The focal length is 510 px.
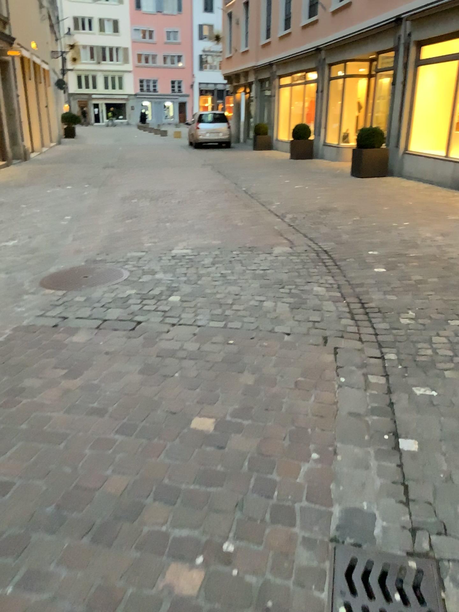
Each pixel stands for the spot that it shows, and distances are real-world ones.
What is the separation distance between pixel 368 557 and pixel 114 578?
2.56 feet

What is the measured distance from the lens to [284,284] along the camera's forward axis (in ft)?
13.7

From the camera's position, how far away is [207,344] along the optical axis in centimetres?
304

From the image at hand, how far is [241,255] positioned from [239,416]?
2.85 m

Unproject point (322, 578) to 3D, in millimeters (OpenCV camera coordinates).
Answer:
(282, 836, 1521)

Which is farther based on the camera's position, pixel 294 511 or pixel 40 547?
pixel 294 511

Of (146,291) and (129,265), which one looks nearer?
(146,291)

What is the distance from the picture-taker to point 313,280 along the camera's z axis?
14.1ft

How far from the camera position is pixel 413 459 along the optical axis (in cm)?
205

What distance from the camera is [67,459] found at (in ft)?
6.51

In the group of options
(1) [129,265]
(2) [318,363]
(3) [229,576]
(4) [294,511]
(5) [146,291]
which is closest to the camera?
(3) [229,576]

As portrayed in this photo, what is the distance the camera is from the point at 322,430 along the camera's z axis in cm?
222

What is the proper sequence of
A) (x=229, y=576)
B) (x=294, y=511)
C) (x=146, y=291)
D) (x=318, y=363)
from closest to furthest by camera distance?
1. (x=229, y=576)
2. (x=294, y=511)
3. (x=318, y=363)
4. (x=146, y=291)

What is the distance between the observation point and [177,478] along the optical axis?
189cm

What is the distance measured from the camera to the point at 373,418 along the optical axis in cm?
232

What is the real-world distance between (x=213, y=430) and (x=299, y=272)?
8.32ft

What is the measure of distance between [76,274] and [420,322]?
2789 millimetres

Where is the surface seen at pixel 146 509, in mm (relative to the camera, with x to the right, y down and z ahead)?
(-283, 719, 1740)

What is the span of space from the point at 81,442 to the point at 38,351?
1.02 m

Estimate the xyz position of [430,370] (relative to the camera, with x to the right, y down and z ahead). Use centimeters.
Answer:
(109, 39, 275)

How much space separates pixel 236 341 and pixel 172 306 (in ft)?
2.51

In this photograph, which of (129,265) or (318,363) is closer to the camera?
(318,363)

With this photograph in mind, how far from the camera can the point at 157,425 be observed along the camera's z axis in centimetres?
221
